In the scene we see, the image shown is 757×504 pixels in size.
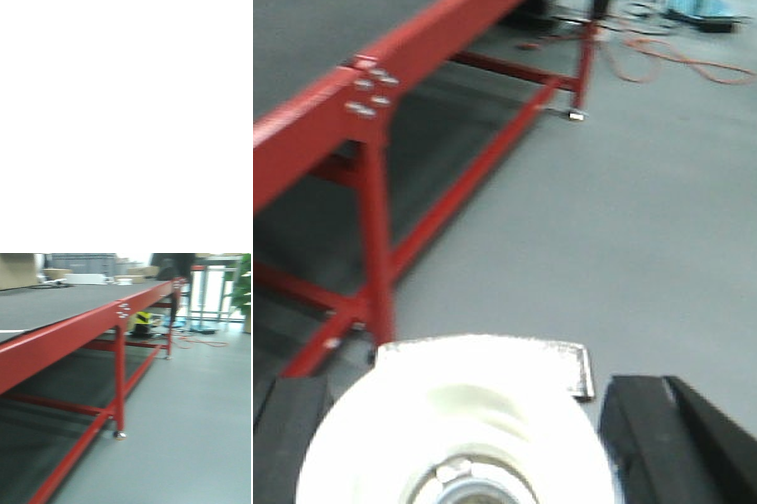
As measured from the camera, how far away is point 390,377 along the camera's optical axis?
11.9 centimetres

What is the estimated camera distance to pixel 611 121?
226.1 centimetres

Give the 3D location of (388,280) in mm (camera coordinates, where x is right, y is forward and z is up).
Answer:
(-242, 1290, -58)

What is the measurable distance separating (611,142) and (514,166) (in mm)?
365

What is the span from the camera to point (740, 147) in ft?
7.161

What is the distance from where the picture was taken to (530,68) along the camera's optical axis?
231.4 centimetres

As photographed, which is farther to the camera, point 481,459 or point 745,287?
point 745,287

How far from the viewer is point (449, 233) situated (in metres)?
1.791

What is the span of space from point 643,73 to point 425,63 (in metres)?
1.619

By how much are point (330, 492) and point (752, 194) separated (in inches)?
81.67

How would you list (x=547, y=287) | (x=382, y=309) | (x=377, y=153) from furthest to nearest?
(x=547, y=287)
(x=382, y=309)
(x=377, y=153)

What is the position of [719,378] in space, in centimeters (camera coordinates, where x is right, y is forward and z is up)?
(49.4, 148.6, -29.2)

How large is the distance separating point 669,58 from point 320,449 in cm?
276.9

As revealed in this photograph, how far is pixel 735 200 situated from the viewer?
1.974 meters

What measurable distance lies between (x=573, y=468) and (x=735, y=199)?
2.007 metres

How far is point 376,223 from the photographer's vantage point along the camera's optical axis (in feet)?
3.871

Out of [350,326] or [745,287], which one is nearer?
[350,326]

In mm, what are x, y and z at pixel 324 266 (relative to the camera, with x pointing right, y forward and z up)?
(-490, 1673, -41)

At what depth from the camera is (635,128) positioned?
224.1 centimetres

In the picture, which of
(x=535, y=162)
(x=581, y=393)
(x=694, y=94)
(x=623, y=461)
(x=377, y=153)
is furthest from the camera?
(x=694, y=94)

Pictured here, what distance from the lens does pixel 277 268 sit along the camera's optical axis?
165.8 cm

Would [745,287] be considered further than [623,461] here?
Yes

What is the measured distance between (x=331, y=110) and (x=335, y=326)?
0.597 meters
